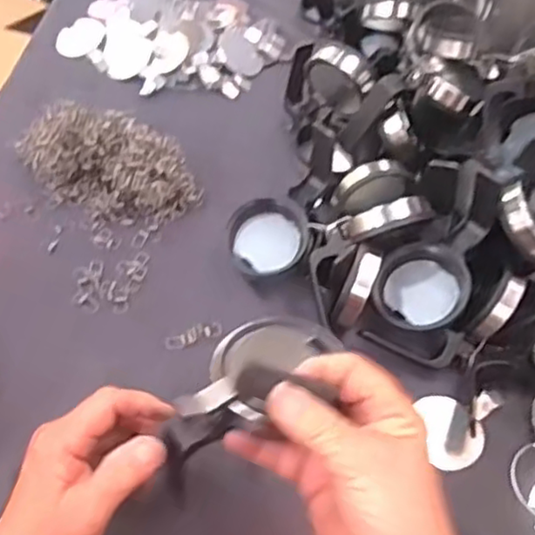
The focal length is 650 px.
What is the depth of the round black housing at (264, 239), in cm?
55.1
